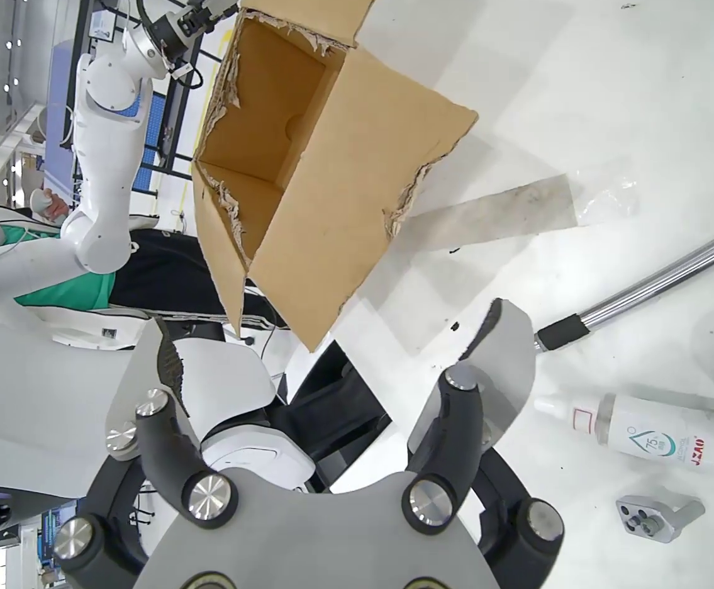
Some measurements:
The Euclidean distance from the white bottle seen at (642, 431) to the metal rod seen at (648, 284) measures 4.0 inches.
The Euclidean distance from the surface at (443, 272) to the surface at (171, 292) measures 41.2 inches.
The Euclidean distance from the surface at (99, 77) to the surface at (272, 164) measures 11.6 inches.
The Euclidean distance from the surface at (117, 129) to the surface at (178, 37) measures 7.1 inches.
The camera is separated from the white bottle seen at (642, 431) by 7.6 inches.
